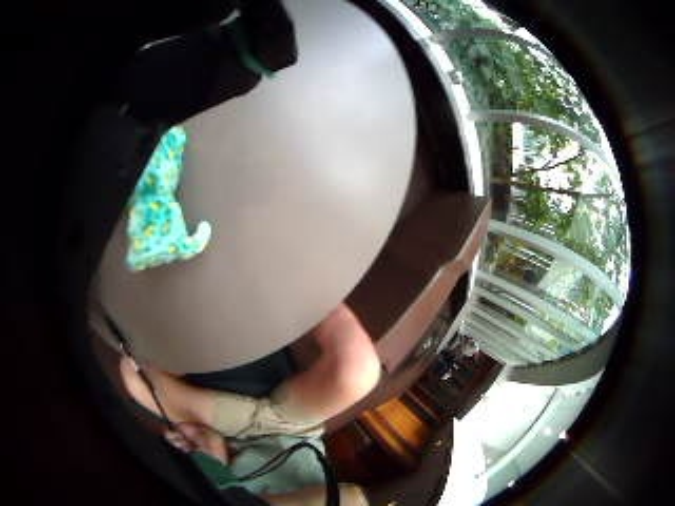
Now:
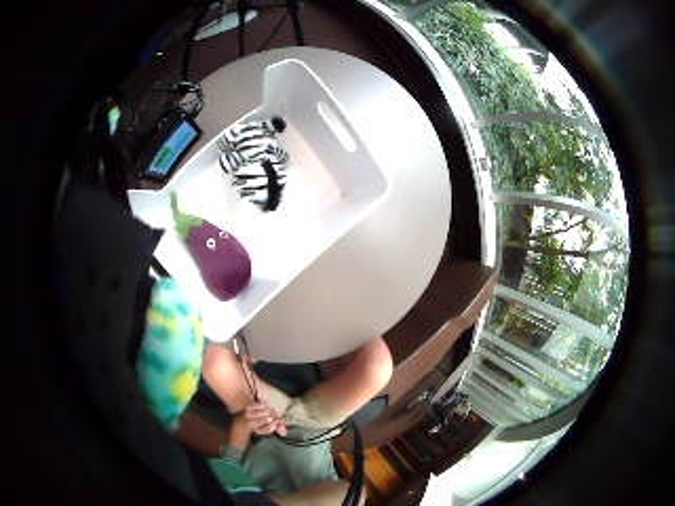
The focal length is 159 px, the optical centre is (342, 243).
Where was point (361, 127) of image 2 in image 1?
out of view
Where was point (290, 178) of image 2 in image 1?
out of view
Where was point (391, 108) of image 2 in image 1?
out of view
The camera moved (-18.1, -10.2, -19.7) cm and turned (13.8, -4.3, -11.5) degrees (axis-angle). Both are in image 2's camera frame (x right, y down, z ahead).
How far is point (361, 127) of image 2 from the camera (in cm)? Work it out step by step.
Match in image 1: out of view, so can't triangulate
Depth ≈ 34.2 cm
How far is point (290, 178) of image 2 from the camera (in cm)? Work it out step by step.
Match in image 1: out of view, so can't triangulate
Depth ≈ 29.9 cm
